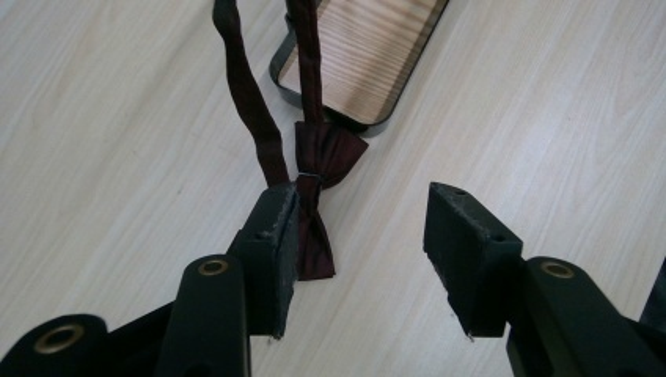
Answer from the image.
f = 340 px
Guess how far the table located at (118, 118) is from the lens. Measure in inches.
11.2 inches, roughly.

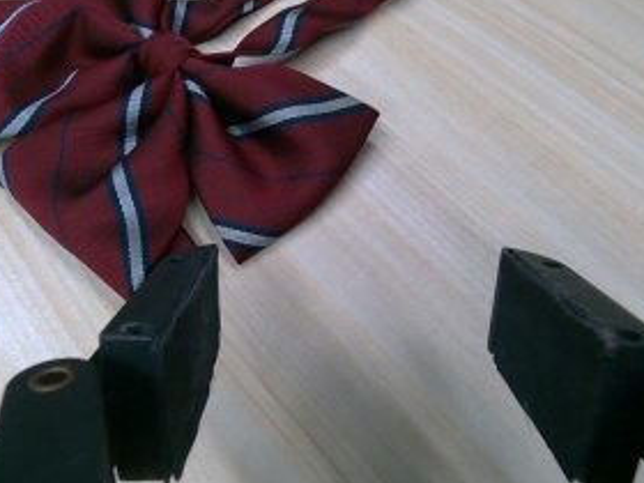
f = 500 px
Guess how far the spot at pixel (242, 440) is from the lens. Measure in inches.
4.9 inches, roughly.

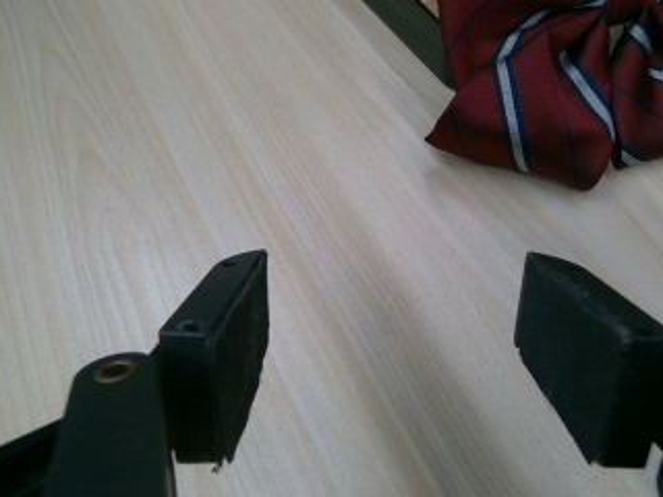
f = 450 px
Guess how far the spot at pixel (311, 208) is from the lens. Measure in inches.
7.5 inches, roughly.

